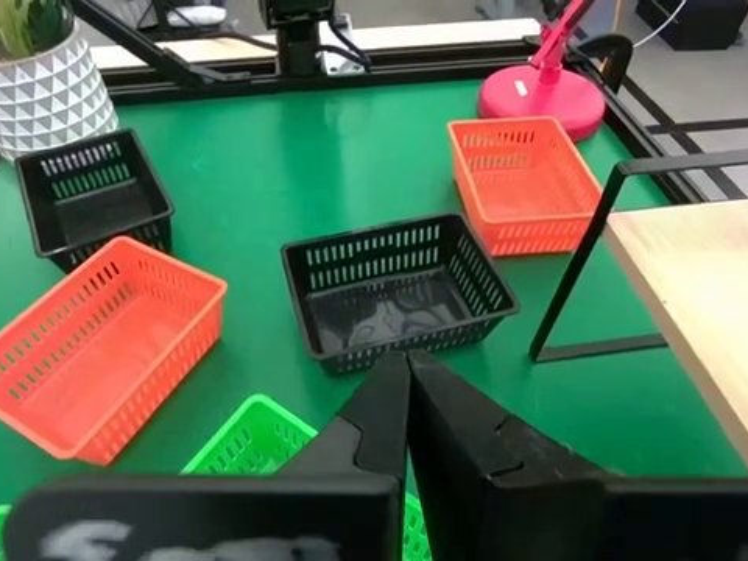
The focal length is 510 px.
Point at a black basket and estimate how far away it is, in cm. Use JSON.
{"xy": [399, 289], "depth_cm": 42.7}
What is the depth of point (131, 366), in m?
0.38
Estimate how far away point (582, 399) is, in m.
0.36
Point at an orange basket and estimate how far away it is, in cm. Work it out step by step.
Position in the image: (74, 374)
Edges: (43, 295), (163, 399)
Apparent size = √((163 − 43)² + (399 − 295)²) = 159 px
Actual size ≈ 11.2 cm
Depth = focal length × actual size / apparent size = 510 × 11.2 / 159 = 35.9 cm
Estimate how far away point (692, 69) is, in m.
2.31
